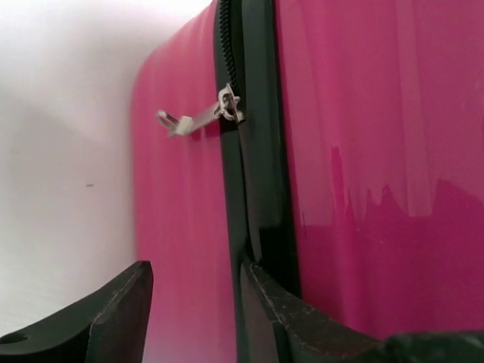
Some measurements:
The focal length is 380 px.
The luggage located at [345, 145] is out of line with the gripper, and to fix that it must be moved in the image to the left.
Moving the zipper tag located at [183, 126] over to the luggage located at [345, 145] requires a horizontal shift in the frame to the right.
